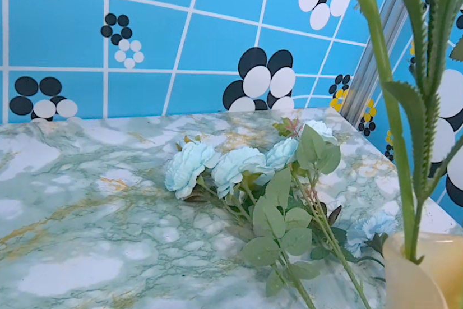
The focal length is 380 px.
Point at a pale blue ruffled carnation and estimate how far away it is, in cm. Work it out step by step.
Location: (195, 158)
Edges: (168, 189), (207, 145)
Span in pixels = √((207 - 168)² + (189 - 145)²) = 59 px
True span ≈ 6.9 cm
Distance = focal length × true span / span in pixels = 380 × 6.9 / 59 = 44.4 cm
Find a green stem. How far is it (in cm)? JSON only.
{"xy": [285, 261], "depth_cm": 41.2}
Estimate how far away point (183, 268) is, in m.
0.400
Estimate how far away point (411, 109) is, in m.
0.144
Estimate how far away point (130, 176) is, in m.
0.477
